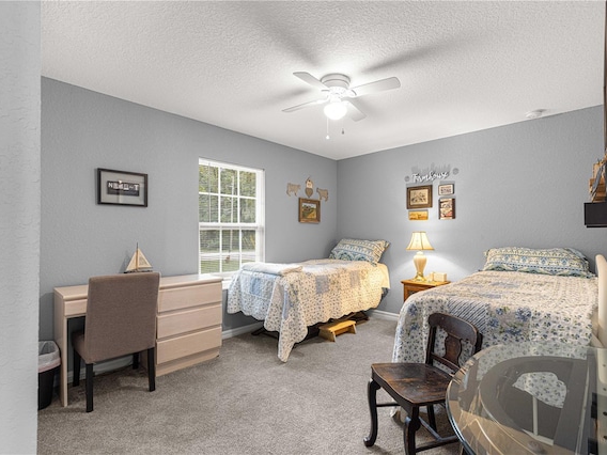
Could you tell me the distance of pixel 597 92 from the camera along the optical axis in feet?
8.90

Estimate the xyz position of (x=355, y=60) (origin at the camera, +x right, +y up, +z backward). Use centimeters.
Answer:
(37, 118, -233)

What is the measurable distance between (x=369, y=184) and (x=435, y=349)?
10.6 feet

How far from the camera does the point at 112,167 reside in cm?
307

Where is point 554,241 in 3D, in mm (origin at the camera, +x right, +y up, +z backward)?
(2618, -151, -3329)

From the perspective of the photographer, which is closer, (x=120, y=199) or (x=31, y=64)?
(x=31, y=64)

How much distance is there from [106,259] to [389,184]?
3.56 metres

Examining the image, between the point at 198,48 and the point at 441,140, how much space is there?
3.17 meters

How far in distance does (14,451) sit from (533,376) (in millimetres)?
1413

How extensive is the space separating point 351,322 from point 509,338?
2.30 m

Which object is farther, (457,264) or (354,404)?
(457,264)

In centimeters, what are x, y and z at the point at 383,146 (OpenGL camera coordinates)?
(114, 114, -465)

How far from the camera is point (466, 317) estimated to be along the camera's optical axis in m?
1.97

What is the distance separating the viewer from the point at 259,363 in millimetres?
3065

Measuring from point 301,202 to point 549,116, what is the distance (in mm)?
3069

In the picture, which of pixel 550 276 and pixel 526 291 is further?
pixel 550 276

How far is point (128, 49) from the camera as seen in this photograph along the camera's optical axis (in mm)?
2269

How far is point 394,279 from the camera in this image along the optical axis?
4.64 m

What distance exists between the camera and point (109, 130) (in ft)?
10.0

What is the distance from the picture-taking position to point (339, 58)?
230 cm

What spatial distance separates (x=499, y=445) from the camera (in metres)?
0.74

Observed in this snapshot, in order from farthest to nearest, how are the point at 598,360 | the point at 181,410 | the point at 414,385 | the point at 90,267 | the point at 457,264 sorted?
the point at 457,264, the point at 90,267, the point at 181,410, the point at 414,385, the point at 598,360

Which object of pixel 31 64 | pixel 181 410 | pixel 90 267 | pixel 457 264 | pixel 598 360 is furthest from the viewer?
pixel 457 264
